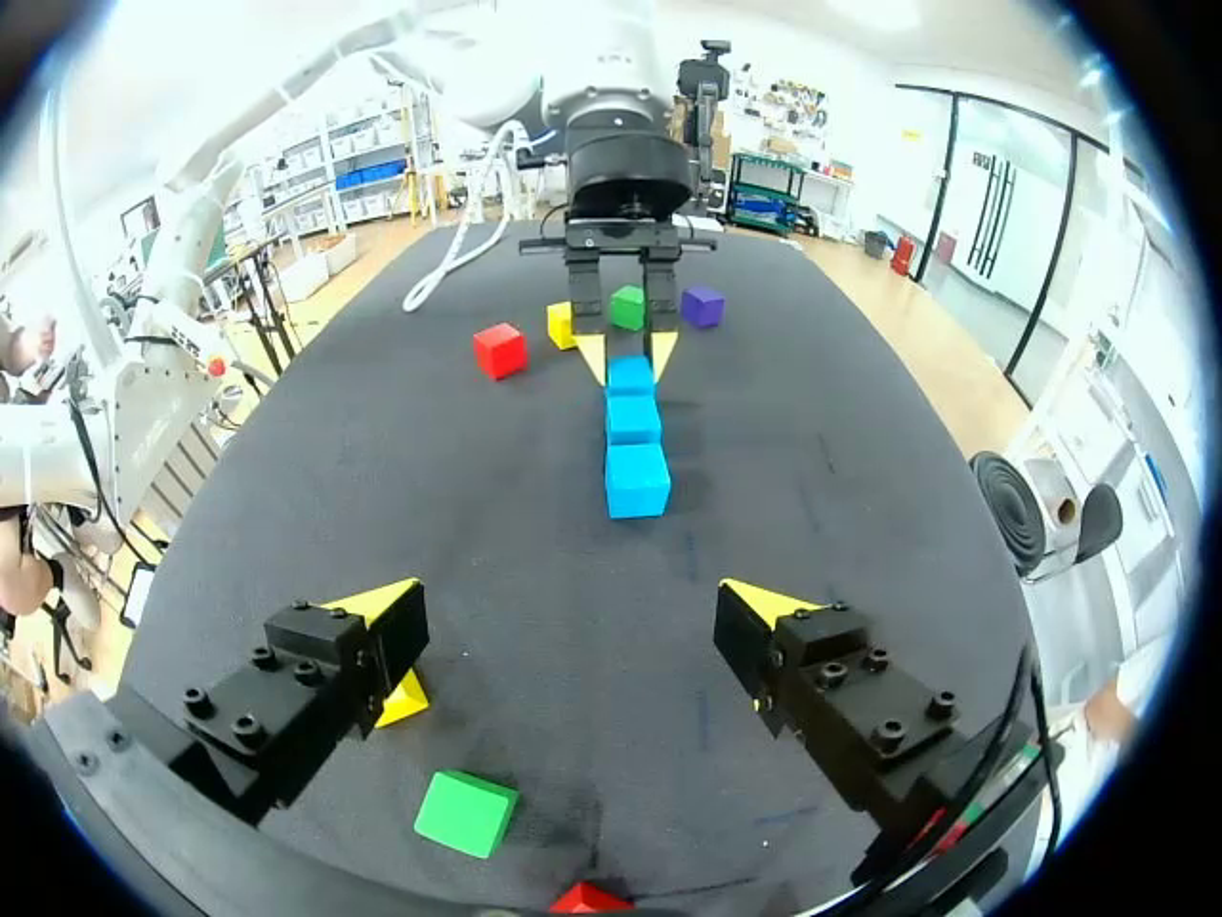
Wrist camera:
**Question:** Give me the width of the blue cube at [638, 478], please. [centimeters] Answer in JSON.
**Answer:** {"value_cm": 3.3}

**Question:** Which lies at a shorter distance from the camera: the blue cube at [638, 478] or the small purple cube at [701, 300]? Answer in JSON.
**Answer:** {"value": "blue cube"}

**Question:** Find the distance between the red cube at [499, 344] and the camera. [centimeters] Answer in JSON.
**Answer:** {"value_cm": 29.5}

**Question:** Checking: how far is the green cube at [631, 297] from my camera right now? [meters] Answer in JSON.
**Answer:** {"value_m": 0.352}

